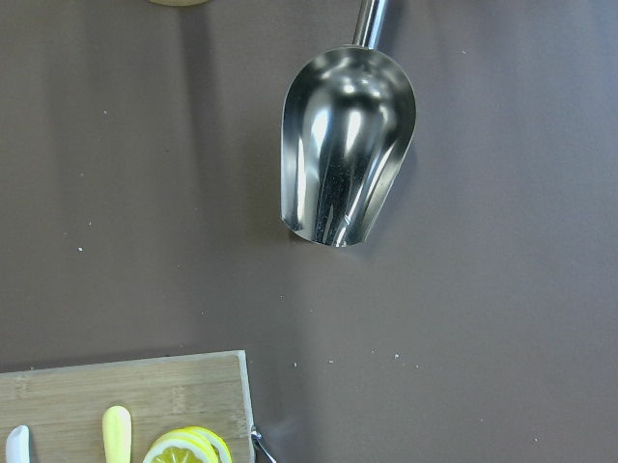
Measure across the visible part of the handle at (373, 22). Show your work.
Real size ≈ 1.7 cm
Opposite edges: (358, 19), (382, 25)
Size in the image = sqrt((382 - 358)^2 + (25 - 19)^2) = 25 px
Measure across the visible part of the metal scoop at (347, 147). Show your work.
Real size ≈ 14.5 cm
Opposite edges: (346, 245), (350, 46)
Size in the image = sqrt((350 - 346)^2 + (245 - 46)^2) = 199 px
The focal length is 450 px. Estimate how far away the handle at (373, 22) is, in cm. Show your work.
Depth = focal length * real size / size in the image = 450 * 1.7 / 25 = 30.6 cm
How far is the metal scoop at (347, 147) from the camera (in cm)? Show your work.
Depth = focal length * real size / size in the image = 450 * 14.5 / 199 = 32.8 cm
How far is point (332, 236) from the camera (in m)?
0.344
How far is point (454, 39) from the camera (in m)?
0.356
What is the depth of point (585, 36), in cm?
34.7
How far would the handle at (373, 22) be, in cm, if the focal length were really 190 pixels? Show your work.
Depth = focal length * real size / size in the image = 190 * 1.7 / 25 = 12.9 cm
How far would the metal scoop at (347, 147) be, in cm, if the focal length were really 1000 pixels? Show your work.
Depth = focal length * real size / size in the image = 1000 * 14.5 / 199 = 72.9 cm
